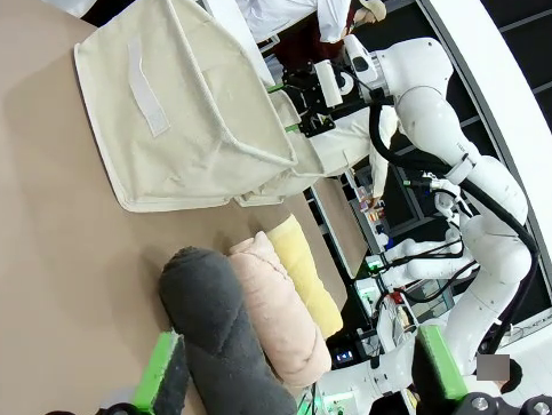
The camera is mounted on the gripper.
Q: Say which is nearer to the lens: the dark grey towel at (221, 344) or the spot at pixel (548, 378).
A: Out of the dark grey towel at (221, 344) and the spot at pixel (548, 378), closest to the camera is the dark grey towel at (221, 344).
Q: which one is more distant the spot at pixel (511, 215) or the spot at pixel (192, 409)
A: Of the spot at pixel (511, 215) and the spot at pixel (192, 409), the one farther from the camera is the spot at pixel (511, 215).
Q: What distance separates the spot at pixel (6, 7) from the camera?
A: Judging by eye, the spot at pixel (6, 7) is 32.6 cm from the camera.
Q: How far do you reckon the dark grey towel at (221, 344) is from the spot at pixel (468, 62)?
A: The distance of the dark grey towel at (221, 344) from the spot at pixel (468, 62) is about 415.0 cm.
Q: What is the distance between the camera and the spot at pixel (367, 96)?
A: The camera's distance to the spot at pixel (367, 96) comes out to 70.4 cm.
Q: I need to know: is the spot at pixel (268, 390) over 20 cm from the camera?
A: yes
Q: Please verify whether the lens is less than 180 cm from the spot at pixel (468, 62).
A: no
